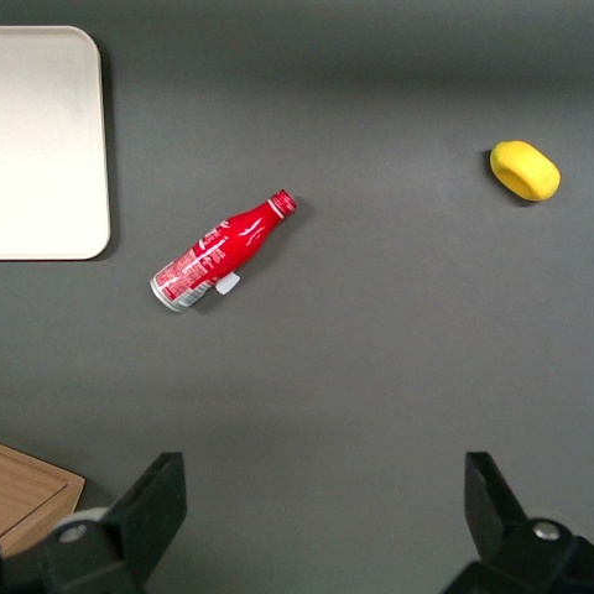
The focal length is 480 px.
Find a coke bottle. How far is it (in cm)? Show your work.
Pixel: (219, 251)
Endpoints: (161, 299), (290, 197)
Apparent size = √((290 − 161)² + (299 − 197)²) = 164 px
Physical size ≈ 18.7 cm
Distance = focal length × physical size / apparent size = 480 × 18.7 / 164 = 54.7 cm
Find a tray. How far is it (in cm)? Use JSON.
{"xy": [22, 142], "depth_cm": 57.0}
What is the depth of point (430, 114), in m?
0.573
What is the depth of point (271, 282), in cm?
59.2
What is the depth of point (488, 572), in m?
0.078
